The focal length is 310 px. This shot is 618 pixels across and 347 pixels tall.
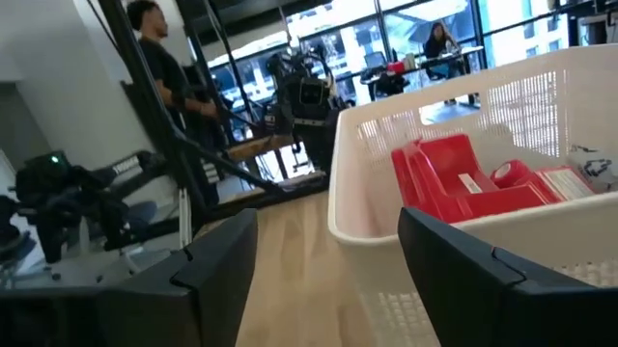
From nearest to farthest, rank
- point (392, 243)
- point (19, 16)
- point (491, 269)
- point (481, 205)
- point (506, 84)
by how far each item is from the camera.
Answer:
point (491, 269) → point (392, 243) → point (481, 205) → point (506, 84) → point (19, 16)

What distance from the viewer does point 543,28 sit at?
11.552 ft

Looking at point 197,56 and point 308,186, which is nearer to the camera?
point 308,186

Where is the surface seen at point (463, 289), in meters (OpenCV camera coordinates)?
(0.036, 0.027, 0.073)

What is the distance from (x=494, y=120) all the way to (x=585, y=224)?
0.350 meters

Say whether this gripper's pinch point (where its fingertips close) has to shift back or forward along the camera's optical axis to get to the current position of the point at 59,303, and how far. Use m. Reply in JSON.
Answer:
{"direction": "back", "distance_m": 0.075}

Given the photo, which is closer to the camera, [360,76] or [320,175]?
[320,175]

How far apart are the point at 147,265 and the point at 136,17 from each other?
1.801 meters

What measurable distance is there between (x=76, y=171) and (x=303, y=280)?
25.12 inches

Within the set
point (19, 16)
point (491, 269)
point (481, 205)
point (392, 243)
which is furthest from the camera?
point (19, 16)

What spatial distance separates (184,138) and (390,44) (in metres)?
3.331

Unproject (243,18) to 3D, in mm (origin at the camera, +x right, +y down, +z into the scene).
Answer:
(-686, -1689, 3402)

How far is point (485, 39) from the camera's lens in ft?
11.673

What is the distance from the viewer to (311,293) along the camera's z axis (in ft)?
1.421

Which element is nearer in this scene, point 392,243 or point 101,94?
point 392,243

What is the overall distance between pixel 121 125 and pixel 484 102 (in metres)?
3.450

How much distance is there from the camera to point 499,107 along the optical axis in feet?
1.391

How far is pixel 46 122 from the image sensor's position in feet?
9.982

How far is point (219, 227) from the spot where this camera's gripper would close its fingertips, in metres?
0.041

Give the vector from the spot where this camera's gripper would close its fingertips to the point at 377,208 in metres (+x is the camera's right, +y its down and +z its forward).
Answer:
(0.095, 0.034, 0.366)

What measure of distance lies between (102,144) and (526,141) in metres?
3.601

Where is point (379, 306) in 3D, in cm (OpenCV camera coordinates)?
(3.3, 6.0, 14.4)

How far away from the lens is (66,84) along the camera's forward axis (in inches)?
117.55

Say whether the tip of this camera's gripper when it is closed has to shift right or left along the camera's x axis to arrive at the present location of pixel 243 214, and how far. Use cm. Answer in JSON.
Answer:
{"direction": "left", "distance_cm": 3.0}

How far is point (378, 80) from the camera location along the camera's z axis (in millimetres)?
3557

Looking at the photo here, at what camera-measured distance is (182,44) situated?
2.961m

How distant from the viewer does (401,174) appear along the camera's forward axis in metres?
0.331
